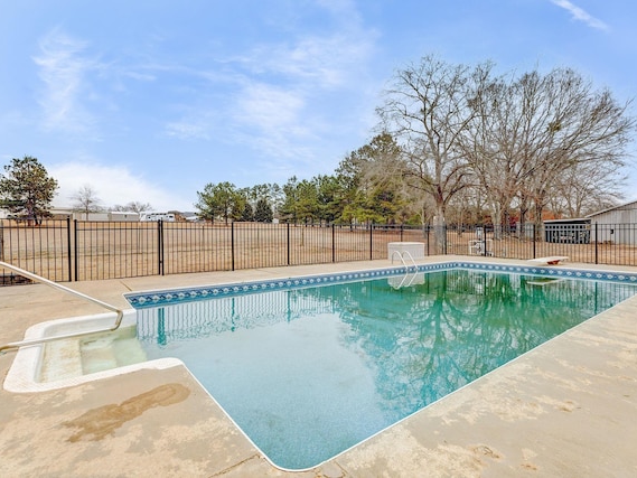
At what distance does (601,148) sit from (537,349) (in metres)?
20.8

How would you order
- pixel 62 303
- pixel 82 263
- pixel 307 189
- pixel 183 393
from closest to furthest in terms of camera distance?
pixel 183 393 < pixel 62 303 < pixel 82 263 < pixel 307 189

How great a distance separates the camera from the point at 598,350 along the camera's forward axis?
9.89 ft

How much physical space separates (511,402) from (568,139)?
71.1ft

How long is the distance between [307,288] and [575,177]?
21.3 m

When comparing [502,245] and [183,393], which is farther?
[502,245]

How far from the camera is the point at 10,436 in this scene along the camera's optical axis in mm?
1783

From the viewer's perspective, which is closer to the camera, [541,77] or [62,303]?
[62,303]

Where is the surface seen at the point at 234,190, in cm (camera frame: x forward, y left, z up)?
(4074, 976, 560)

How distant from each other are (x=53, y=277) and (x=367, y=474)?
31.6ft

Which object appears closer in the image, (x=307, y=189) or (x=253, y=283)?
(x=253, y=283)

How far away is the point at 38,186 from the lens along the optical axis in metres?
26.3

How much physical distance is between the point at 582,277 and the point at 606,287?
1.04 m

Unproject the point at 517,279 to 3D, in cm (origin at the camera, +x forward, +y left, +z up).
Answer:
(924, -529, -107)

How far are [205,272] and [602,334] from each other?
761 cm

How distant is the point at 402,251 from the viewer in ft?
38.8

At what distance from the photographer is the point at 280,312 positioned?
19.2 ft

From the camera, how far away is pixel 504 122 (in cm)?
1953

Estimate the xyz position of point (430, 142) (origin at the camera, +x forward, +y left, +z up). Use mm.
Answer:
(16099, -5170, 4445)

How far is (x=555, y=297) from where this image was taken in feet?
22.7

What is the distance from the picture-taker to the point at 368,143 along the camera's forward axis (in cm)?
2672

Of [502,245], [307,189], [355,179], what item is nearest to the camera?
[502,245]

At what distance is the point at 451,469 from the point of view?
1.48 metres
